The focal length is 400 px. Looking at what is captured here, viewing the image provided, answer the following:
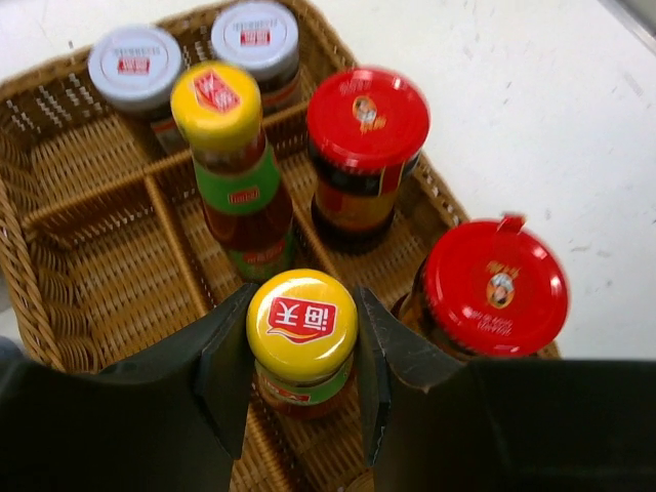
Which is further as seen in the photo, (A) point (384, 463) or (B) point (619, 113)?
(B) point (619, 113)

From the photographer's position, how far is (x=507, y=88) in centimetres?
40.4

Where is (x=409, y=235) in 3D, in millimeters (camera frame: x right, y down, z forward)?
(75, -12, 339)

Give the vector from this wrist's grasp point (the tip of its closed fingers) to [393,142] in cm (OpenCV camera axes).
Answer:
(4.3, -7.2, 5.8)

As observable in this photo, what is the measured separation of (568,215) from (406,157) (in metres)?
0.236

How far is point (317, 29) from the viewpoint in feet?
1.117

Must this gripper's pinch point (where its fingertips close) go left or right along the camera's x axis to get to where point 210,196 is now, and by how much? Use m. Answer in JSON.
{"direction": "left", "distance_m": 0.046}

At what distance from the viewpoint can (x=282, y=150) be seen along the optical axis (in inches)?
13.46

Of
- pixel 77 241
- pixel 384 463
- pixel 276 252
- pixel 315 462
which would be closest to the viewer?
pixel 384 463

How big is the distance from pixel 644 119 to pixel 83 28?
574 millimetres

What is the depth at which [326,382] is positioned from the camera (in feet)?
0.418

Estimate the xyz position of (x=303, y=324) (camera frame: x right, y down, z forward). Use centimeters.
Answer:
(-0.5, 2.1, 11.6)

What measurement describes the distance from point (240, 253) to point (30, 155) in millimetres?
239

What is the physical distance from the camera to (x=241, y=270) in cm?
28.0

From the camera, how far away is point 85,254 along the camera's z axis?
0.317 meters

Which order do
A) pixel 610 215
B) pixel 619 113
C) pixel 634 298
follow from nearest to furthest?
1. pixel 634 298
2. pixel 610 215
3. pixel 619 113

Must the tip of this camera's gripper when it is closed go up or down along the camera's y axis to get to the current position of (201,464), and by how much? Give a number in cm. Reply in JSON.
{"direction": "down", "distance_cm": 2.5}

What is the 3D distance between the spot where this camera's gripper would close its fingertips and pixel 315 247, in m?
0.128

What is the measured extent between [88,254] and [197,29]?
0.689 ft

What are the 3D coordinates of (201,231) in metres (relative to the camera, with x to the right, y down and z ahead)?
(-0.098, -0.015, 0.331)

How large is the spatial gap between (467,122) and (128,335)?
0.353 m

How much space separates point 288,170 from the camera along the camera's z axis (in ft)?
1.164

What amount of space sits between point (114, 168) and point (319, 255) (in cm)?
20.7

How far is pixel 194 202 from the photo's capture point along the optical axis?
339mm

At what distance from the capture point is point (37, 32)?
1.318 ft

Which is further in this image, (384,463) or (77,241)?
(77,241)

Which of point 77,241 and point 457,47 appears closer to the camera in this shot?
point 77,241
